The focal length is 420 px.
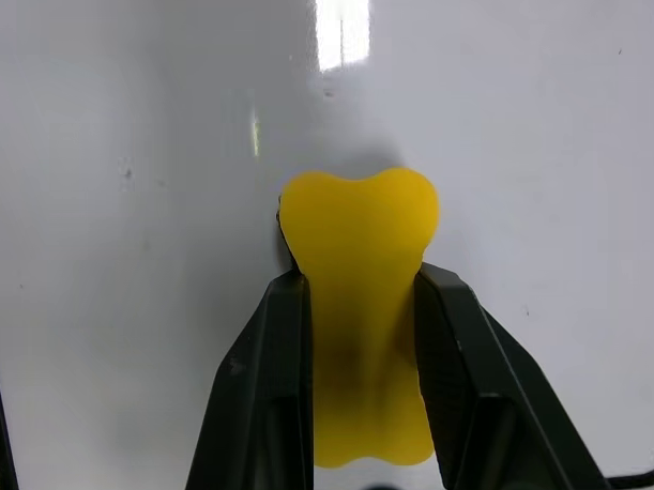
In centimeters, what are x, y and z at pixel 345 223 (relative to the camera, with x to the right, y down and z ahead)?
(0.4, -0.4, 8.6)

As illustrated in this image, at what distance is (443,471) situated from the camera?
0.074 meters

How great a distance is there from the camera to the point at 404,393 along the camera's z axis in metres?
0.090

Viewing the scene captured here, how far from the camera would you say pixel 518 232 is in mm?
112

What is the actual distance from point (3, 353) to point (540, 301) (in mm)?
141

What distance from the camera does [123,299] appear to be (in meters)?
0.104

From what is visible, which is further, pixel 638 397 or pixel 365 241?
pixel 638 397

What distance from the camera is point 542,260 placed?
11.4 cm

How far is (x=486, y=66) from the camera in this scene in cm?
10.3

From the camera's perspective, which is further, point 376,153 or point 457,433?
point 376,153

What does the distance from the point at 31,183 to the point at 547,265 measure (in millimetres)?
132

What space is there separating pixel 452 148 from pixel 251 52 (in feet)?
0.176

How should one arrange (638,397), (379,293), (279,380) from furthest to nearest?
1. (638,397)
2. (379,293)
3. (279,380)

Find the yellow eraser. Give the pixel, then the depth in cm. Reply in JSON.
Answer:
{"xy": [358, 276], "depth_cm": 8.7}

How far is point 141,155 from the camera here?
0.099 m

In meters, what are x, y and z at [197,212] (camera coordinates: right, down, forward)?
(-0.032, -0.008, 0.102)

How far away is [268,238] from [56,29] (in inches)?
2.62

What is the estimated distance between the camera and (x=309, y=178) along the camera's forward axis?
86mm
